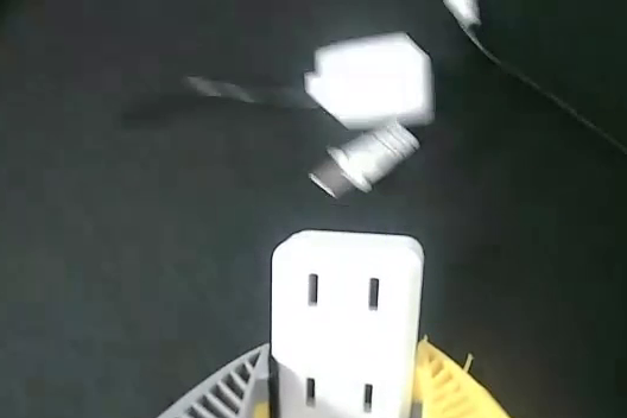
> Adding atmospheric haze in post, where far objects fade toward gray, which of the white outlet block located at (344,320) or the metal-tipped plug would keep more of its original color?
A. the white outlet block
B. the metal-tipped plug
A
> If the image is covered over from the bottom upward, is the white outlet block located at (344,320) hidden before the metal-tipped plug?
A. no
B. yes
B
